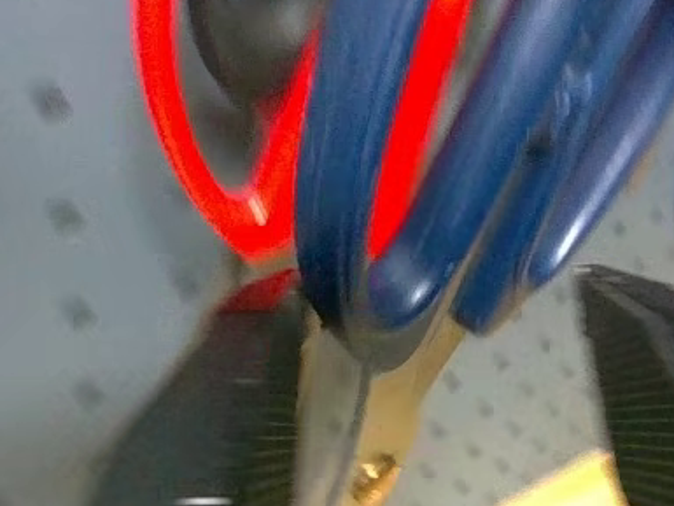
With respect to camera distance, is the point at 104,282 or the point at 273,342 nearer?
the point at 273,342

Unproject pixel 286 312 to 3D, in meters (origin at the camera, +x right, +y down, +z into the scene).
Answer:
(-0.006, 0.007, 0.083)

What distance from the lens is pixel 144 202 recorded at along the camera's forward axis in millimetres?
156

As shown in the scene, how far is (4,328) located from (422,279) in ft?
0.333

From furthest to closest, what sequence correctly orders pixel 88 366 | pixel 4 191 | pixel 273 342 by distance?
pixel 88 366 > pixel 4 191 > pixel 273 342

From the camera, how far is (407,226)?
107 millimetres

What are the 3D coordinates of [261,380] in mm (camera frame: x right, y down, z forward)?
(-8, 13, 71)

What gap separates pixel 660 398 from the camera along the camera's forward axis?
0.072 meters

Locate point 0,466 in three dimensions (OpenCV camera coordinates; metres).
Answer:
(-0.084, 0.054, 0.179)

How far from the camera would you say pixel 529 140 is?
101 mm

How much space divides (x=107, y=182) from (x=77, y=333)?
4.1 cm

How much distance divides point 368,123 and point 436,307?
51 millimetres

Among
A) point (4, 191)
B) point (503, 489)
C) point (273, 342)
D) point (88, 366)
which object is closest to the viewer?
point (273, 342)

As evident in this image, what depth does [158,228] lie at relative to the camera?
0.161 metres

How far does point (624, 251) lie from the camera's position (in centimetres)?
26.4

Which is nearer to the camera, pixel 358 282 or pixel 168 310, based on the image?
pixel 358 282

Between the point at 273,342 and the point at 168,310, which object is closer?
the point at 273,342

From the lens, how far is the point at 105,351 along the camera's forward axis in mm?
174

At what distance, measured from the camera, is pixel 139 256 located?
6.44 inches

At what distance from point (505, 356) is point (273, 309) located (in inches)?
7.67

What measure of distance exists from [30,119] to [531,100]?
96mm

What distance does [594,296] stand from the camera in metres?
0.094

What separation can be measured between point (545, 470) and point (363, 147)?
302 mm
